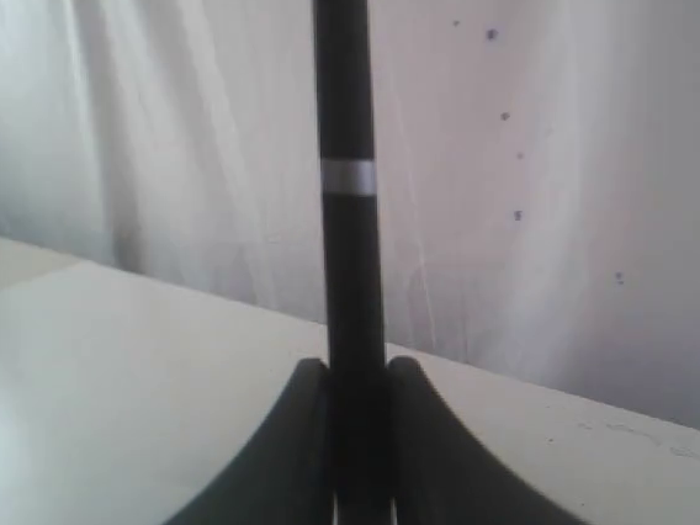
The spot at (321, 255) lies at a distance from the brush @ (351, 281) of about 77 cm.
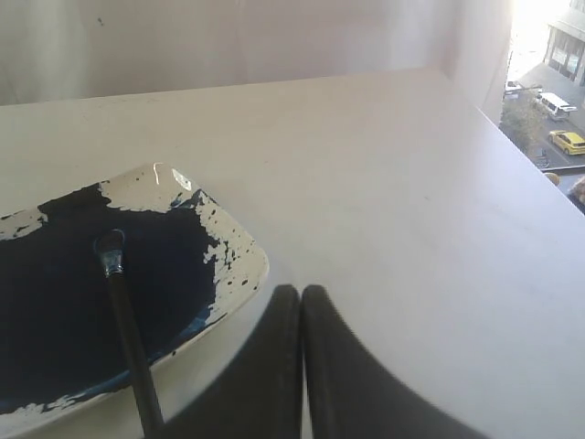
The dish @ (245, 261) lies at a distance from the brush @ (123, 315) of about 10 cm.
